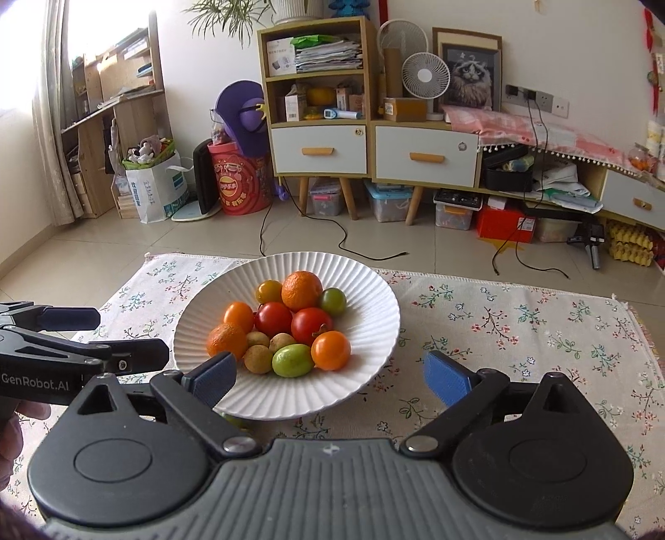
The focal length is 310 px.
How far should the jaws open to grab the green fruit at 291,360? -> Approx. 32 mm.
